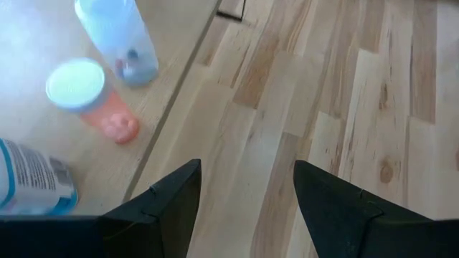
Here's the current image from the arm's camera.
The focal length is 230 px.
- Estimate the distance between the fingertips and the labelled bottle at (x=32, y=182). Tell me briefly.
- 10.5 centimetres from the fingertips.
